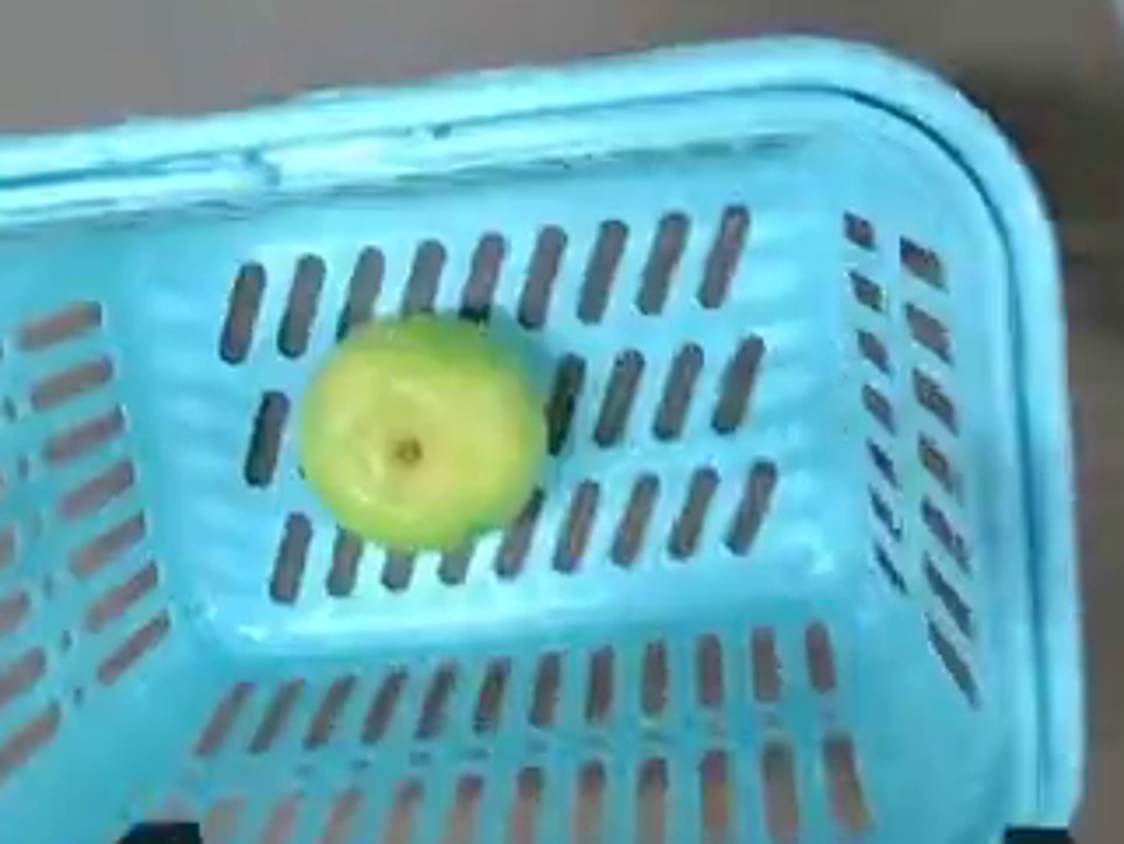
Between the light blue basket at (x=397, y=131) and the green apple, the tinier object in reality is the green apple.
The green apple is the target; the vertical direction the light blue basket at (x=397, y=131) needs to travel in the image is down.
